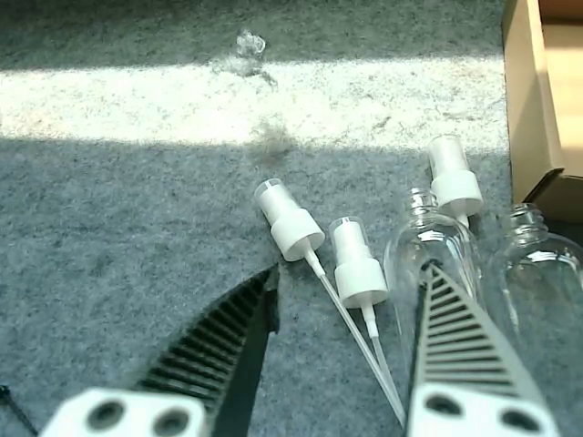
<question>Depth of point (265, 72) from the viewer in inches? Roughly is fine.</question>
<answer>~11 inches</answer>
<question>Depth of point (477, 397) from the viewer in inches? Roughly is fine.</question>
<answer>~3 inches</answer>
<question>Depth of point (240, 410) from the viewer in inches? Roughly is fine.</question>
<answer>~4 inches</answer>
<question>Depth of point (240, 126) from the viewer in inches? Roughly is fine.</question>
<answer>~10 inches</answer>
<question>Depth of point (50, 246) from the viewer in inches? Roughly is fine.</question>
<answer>~9 inches</answer>
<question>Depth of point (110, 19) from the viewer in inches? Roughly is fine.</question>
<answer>~12 inches</answer>
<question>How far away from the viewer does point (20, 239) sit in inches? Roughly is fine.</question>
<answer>~9 inches</answer>
